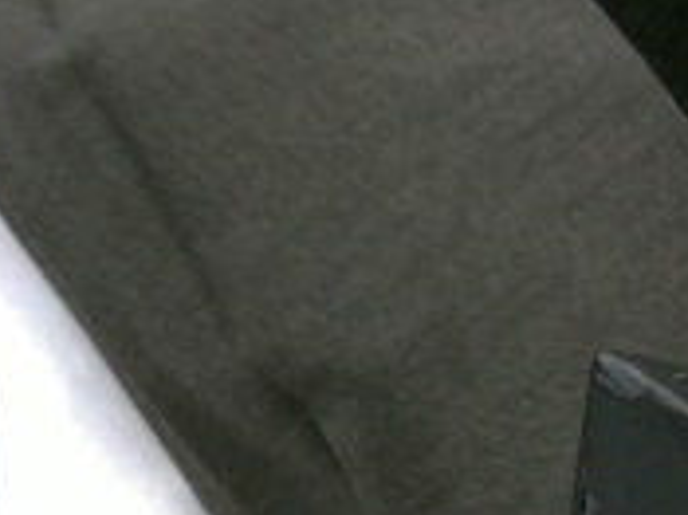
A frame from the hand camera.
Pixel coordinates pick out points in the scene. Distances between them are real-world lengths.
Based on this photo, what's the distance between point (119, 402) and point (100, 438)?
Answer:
0.009 m
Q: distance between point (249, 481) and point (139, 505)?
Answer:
0.024 m
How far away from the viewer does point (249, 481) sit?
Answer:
0.172 m
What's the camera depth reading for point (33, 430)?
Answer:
0.169 m
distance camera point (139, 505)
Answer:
0.170 m
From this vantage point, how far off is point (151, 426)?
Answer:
0.177 m
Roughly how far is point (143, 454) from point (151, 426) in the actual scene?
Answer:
0.006 m
